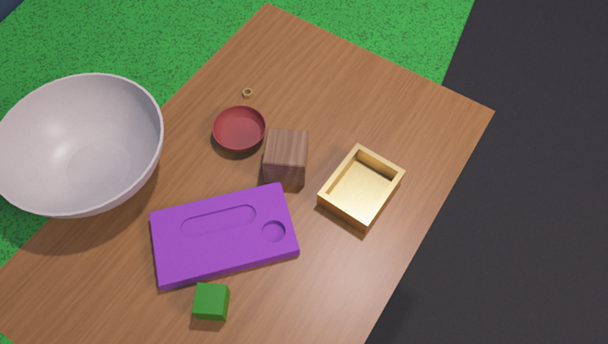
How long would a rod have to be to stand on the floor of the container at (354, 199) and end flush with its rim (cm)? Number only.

2

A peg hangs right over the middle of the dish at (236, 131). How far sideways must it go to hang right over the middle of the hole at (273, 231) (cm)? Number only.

15

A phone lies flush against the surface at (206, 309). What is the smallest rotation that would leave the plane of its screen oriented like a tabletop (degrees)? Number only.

0

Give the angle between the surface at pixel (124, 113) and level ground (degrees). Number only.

48

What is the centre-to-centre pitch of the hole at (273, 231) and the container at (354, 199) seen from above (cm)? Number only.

12

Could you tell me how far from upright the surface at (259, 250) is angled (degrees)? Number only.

90

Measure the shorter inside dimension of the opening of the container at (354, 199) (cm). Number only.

6

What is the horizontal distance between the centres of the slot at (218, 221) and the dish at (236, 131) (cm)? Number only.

13

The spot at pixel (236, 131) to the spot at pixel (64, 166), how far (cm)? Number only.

21

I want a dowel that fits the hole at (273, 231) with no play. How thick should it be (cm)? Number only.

3

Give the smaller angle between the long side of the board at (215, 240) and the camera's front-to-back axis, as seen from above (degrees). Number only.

73

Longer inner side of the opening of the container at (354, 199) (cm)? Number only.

7

